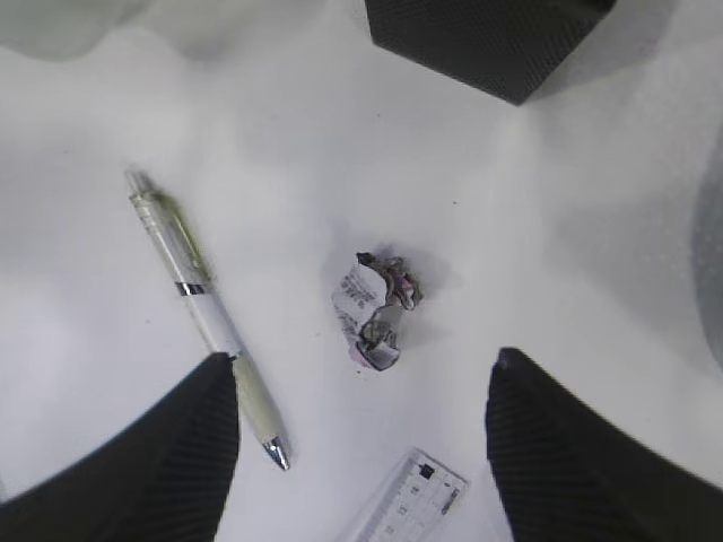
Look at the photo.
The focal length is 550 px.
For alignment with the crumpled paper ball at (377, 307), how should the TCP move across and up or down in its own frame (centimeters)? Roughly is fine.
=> right 1 cm, down 4 cm
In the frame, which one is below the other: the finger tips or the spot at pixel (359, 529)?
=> the spot at pixel (359, 529)
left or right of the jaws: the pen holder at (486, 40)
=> right
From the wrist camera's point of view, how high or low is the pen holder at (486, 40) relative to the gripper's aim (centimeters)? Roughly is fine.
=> up 6 cm
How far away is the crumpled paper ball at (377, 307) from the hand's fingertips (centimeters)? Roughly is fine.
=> roughly 10 cm
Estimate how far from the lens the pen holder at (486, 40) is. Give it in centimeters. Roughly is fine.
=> roughly 18 cm
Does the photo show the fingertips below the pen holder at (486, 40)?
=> yes
